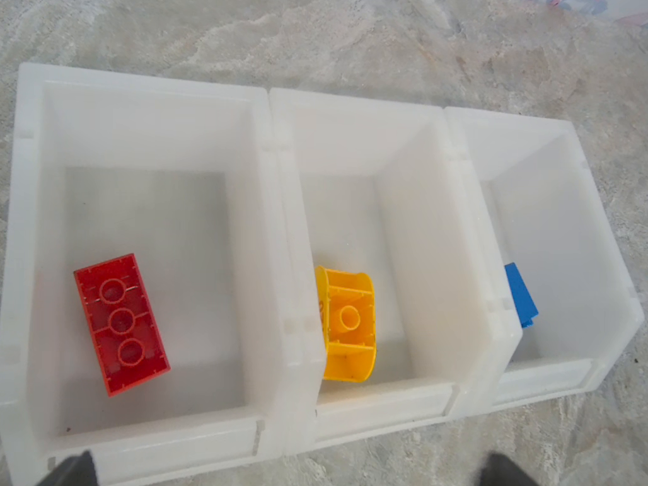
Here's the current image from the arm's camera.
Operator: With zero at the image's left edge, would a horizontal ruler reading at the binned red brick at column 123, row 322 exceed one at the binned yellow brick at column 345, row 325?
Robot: no
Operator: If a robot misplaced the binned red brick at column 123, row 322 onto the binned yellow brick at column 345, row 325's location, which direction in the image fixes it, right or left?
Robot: left
